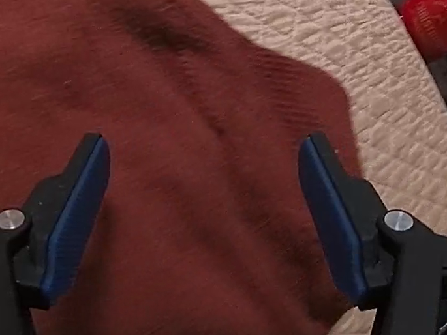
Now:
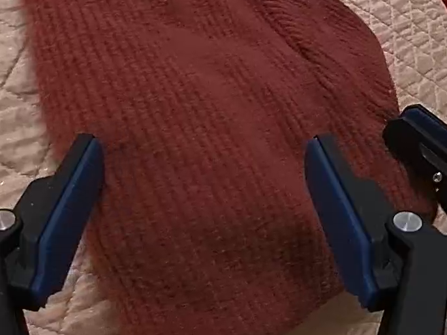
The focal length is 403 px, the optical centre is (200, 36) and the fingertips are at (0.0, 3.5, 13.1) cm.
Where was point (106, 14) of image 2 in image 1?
[5, 105]
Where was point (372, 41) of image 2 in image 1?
[321, 89]
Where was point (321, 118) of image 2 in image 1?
[237, 206]
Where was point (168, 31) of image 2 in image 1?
[67, 118]
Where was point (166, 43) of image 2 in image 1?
[63, 133]
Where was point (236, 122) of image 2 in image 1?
[135, 221]
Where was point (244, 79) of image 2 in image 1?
[147, 168]
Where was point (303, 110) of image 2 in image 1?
[213, 199]
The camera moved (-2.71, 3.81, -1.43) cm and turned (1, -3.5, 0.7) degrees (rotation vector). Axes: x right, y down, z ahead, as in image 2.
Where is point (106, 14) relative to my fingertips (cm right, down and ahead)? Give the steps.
Match in image 1: (5, 105)
Lens distortion: too large to triangulate
Depth by eye ≈ 15.6 cm
Right of the camera = (x - centre x) · depth / focal length = (106 - 200) · 15.6 / 403 = -3.6 cm
Down from the camera = (y - centre y) · depth / focal length = (14 - 36) · 15.6 / 403 = -0.9 cm
From the fingertips = (right, down, depth) - fingertips = (-3.6, -0.9, 15.6) - (0.0, 3.5, 13.1) = (-3.6, -4.4, 2.5) cm
Between the fingers? no
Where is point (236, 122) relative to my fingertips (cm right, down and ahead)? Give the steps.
Match in image 1: (135, 221)
Lens distortion: too large to triangulate
Depth by eye ≈ 14.4 cm
Right of the camera = (x - centre x) · depth / focal length = (236 - 200) · 14.4 / 403 = 1.3 cm
Down from the camera = (y - centre y) · depth / focal length = (122 - 36) · 14.4 / 403 = 3.1 cm
From the fingertips = (right, down, depth) - fingertips = (1.3, 3.1, 14.4) - (0.0, 3.5, 13.1) = (1.3, -0.4, 1.3) cm
Between the fingers? maybe
